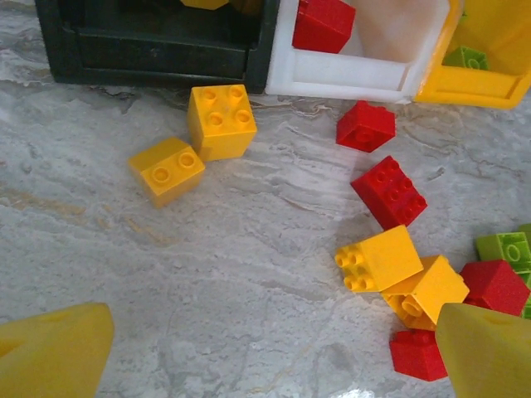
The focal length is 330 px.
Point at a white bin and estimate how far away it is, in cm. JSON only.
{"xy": [380, 66], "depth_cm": 23.0}
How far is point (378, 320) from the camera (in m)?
0.22
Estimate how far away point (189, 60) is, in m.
0.19
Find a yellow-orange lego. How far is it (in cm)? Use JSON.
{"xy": [221, 124], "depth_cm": 18.0}
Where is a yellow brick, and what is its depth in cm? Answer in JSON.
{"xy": [375, 263], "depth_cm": 19.9}
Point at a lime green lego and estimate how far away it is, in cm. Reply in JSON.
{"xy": [465, 57], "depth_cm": 30.4}
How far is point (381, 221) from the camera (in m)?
0.24
